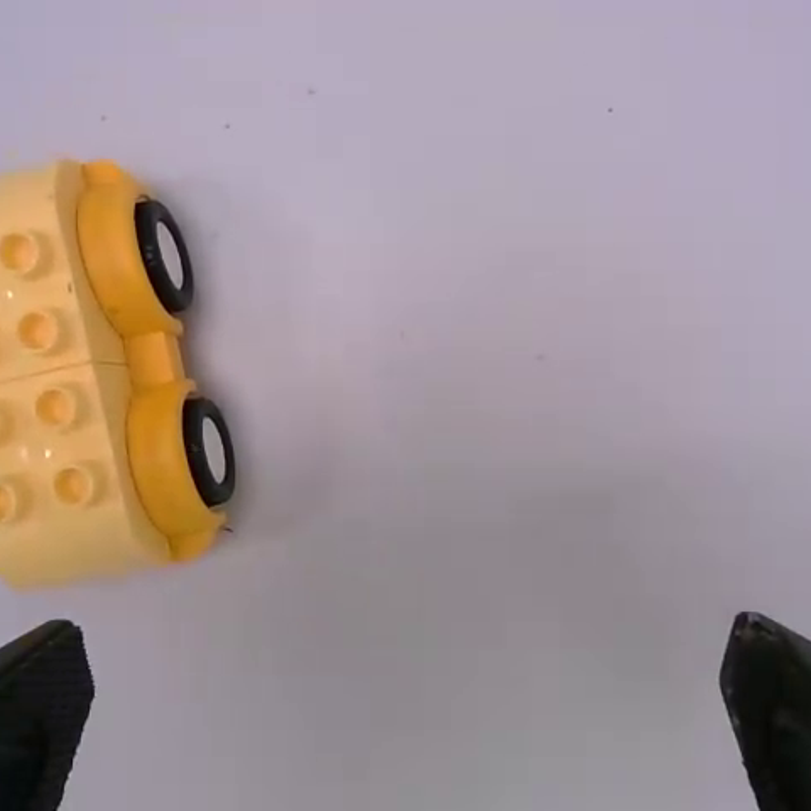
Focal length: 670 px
Q1. Left or right: where is the car relative to the jaws?
A1. left

Q2. How far does the hand need to go straight ahead to be even with the car? I need it in centimetres.
A2. about 5.3 centimetres

Q3. Which direction, up or down in its own view, must the hand go to point right at the car?
A3. up

